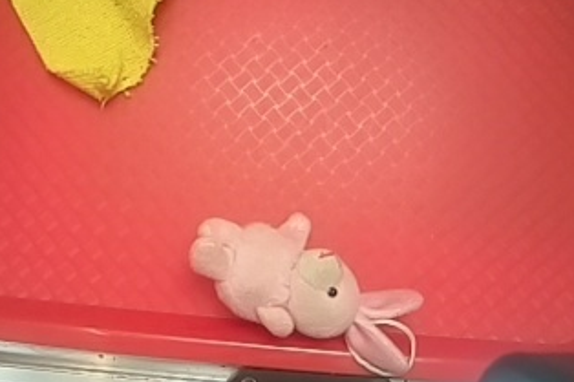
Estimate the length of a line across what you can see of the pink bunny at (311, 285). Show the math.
Physical span ≈ 4.2 cm
Opposite edges: (284, 336), (329, 252)
Span in pixels = √((329 − 284)² + (336 − 252)²) = 95 px
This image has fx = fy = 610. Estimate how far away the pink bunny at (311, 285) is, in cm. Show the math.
Depth = focal length × physical span ÷ span in pixels = 610 × 4.2 ÷ 95 = 27.0 cm
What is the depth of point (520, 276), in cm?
29.1
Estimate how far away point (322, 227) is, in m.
0.293
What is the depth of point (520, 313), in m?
0.289
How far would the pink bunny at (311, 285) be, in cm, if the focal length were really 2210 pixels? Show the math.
Depth = focal length × physical span ÷ span in pixels = 2210 × 4.2 ÷ 95 = 97.7 cm
